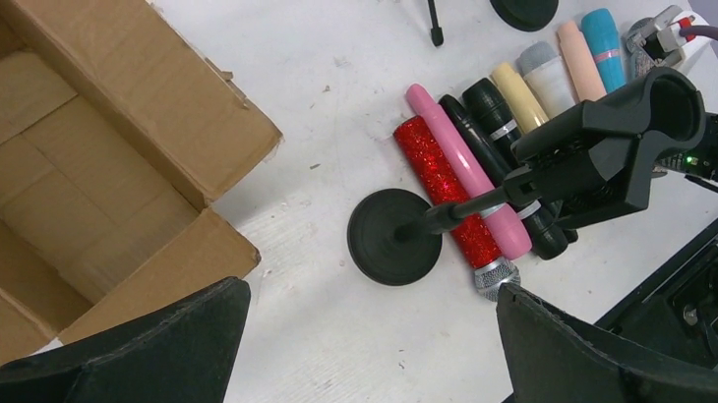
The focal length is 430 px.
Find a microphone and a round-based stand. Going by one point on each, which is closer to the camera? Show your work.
Microphone: pixel (539, 61), depth: about 53.6 cm
Round-based stand: pixel (394, 260), depth: about 47.2 cm
Compare the depths: 47.2 < 53.6
Answer: round-based stand
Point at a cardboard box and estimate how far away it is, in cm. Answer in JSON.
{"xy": [79, 138], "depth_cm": 39.4}
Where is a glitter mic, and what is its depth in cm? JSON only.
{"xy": [496, 270], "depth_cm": 47.2}
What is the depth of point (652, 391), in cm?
6.2
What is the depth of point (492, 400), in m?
0.501
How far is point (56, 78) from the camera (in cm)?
39.2
